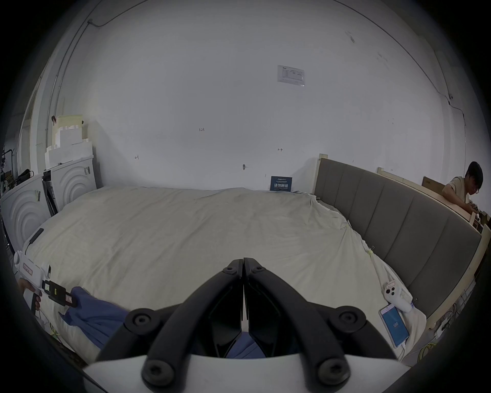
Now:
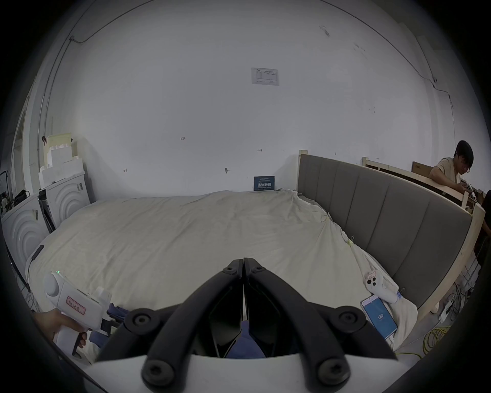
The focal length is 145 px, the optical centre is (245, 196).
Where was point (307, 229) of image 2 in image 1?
[328, 235]
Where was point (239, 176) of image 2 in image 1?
[256, 174]
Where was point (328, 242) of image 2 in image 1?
[350, 250]
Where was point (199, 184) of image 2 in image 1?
[214, 178]
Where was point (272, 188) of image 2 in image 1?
[289, 189]
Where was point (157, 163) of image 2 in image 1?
[172, 153]
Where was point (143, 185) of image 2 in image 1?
[154, 174]
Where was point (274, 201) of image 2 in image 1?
[293, 204]
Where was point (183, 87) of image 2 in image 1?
[206, 77]
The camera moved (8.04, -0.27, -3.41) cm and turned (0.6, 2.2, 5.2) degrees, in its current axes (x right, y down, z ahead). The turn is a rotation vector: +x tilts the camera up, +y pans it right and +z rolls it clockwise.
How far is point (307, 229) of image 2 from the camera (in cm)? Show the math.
Same point in image 1: (328, 235)
Lens distortion: too large to triangulate
Depth ≈ 59.7 cm
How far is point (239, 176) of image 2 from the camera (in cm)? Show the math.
Same point in image 1: (256, 174)
Lens distortion: small
Without the rotation = (256, 174) rotated by (-0.6, -2.2, -5.2) degrees = (248, 175)
Shift in x = 248 − 239 = 9 px, too small to triangulate
Depth ≈ 117.7 cm
